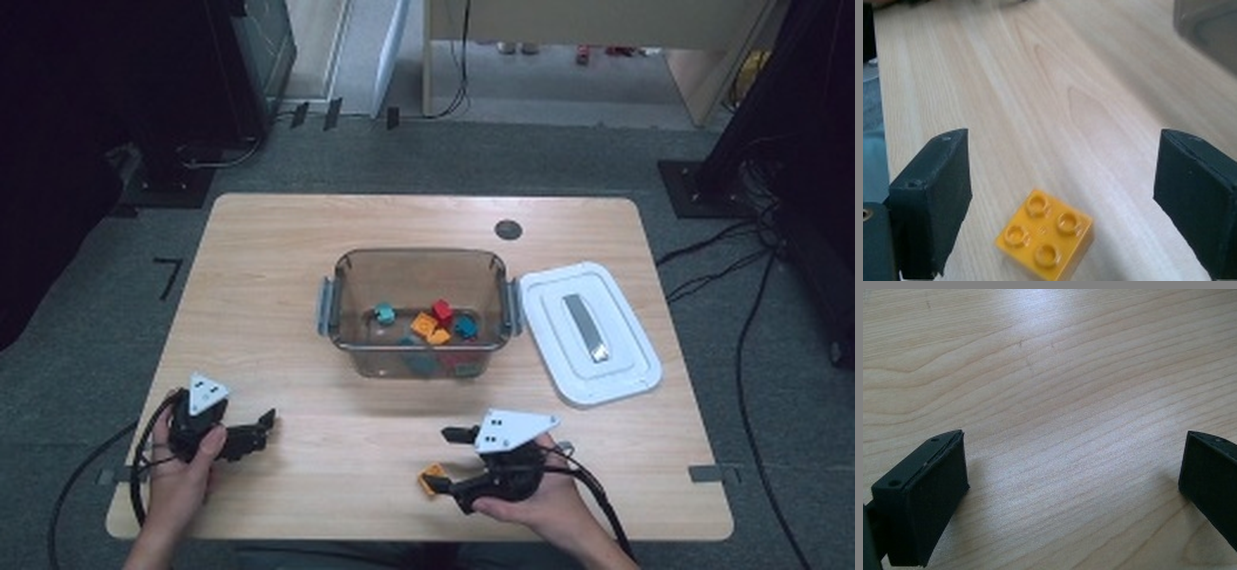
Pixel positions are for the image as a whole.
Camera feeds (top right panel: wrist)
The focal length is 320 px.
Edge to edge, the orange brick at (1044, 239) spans 34 mm.
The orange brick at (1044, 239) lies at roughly 133 mm from the camera.
